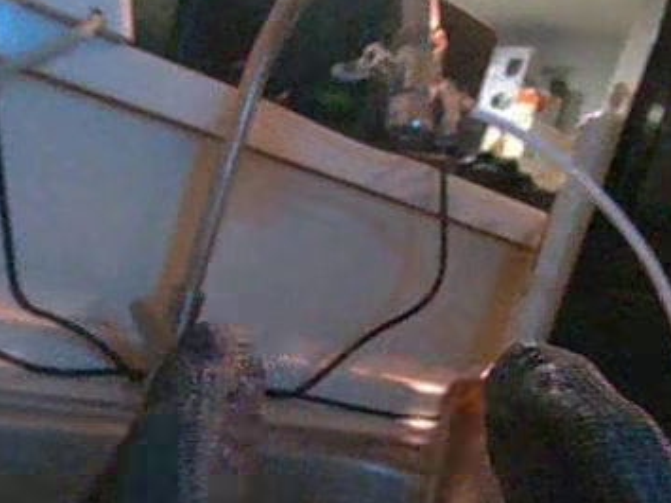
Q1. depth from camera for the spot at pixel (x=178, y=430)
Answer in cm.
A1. That's 7.2 centimeters.

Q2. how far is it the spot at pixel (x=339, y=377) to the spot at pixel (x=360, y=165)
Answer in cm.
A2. 20.1 centimeters

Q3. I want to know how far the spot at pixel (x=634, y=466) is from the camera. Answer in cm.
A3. The spot at pixel (x=634, y=466) sits about 6.9 centimeters away.

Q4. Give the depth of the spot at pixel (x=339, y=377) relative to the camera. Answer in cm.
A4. Maybe 70.1 centimeters.

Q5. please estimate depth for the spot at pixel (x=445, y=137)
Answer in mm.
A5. Maybe 387 millimeters.

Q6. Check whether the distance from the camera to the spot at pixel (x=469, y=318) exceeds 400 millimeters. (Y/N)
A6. Y

